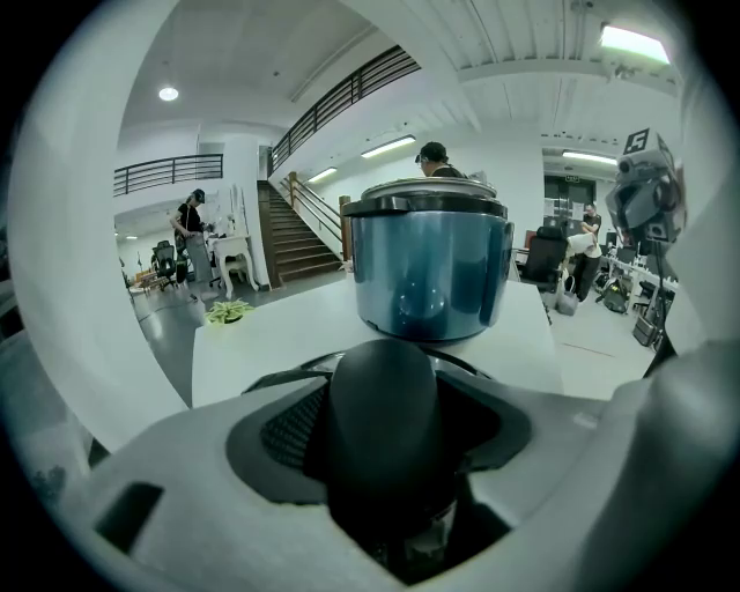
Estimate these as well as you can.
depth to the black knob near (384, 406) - 8.2cm
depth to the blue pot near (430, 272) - 18.4cm
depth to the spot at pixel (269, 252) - 205.9cm
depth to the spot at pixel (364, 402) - 8.5cm
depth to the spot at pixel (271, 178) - 460.6cm
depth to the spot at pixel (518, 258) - 203.0cm
